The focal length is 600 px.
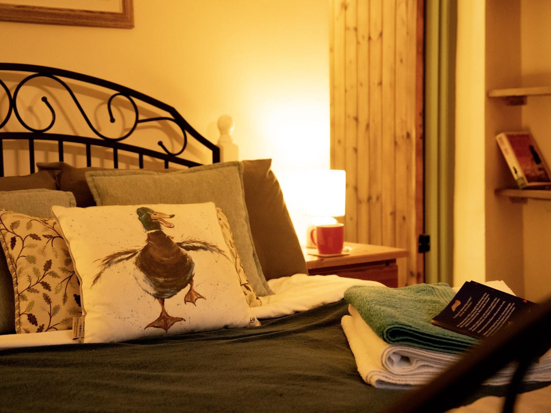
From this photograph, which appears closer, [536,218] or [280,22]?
[280,22]

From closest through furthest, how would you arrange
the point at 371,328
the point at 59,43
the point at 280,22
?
the point at 371,328, the point at 59,43, the point at 280,22

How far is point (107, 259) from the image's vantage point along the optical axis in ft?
4.32

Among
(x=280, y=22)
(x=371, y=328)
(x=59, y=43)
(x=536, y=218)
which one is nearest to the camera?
(x=371, y=328)

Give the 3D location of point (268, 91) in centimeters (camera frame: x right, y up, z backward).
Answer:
(-3, 50, -259)

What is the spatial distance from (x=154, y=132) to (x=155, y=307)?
1.21 metres

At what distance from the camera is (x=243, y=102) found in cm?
254

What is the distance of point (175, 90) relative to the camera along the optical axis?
7.90 feet

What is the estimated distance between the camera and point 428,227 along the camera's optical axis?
3.31m

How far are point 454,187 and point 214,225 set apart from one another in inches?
81.4

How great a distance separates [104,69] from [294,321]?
1307 mm

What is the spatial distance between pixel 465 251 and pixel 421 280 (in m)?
0.30

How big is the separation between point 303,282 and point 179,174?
0.51 m

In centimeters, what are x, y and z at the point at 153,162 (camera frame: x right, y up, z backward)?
(-48, 18, -238)

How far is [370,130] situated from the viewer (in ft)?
11.4

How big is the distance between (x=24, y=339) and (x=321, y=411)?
729 mm

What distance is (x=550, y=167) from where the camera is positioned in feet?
9.80

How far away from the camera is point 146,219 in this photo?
1.42m

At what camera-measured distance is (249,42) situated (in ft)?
8.35

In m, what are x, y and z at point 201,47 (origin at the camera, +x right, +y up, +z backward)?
(-0.30, 0.65, -2.45)

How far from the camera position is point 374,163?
136 inches
